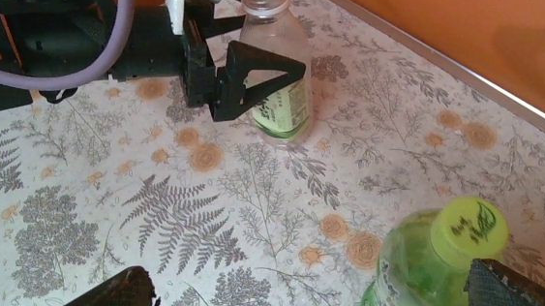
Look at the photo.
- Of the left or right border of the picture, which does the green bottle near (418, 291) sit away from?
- left
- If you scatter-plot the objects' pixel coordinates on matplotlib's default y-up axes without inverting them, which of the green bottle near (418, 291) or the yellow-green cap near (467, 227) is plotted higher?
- the green bottle
